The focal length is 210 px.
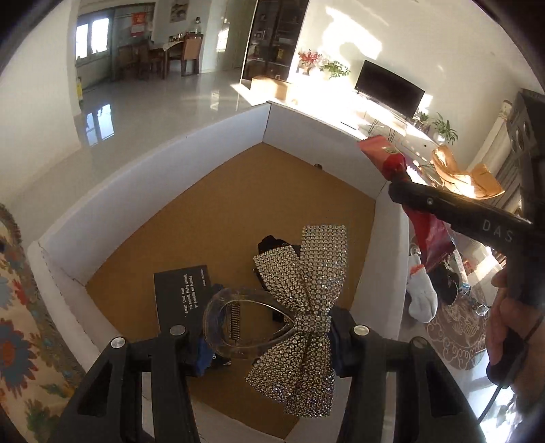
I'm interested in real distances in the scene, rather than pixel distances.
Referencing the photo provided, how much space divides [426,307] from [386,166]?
0.752ft

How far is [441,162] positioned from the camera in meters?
1.450

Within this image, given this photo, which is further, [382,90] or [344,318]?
[382,90]

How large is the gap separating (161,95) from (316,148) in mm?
2901

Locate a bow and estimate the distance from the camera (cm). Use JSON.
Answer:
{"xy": [307, 300], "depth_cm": 8.7}

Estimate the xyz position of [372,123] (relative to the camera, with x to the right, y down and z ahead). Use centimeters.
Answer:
(136.4, -147.1, 222.6)

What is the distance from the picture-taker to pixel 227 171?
1.210 ft

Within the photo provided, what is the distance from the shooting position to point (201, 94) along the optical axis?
2251 mm

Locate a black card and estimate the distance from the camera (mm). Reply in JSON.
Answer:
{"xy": [181, 293], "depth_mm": 185}

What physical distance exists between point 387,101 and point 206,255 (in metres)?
2.995

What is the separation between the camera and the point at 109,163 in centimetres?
119.2

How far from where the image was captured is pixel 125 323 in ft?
0.606

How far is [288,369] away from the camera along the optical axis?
3.15 inches

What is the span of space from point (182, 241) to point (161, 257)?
36 mm

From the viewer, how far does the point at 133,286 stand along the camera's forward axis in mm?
214

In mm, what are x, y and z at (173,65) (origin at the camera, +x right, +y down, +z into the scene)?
(-1849, -3345, 2825)

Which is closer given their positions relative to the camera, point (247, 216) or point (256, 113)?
point (247, 216)

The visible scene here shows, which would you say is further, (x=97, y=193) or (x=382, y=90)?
(x=382, y=90)

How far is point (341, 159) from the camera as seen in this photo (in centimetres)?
39.7

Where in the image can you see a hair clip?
(238, 320)
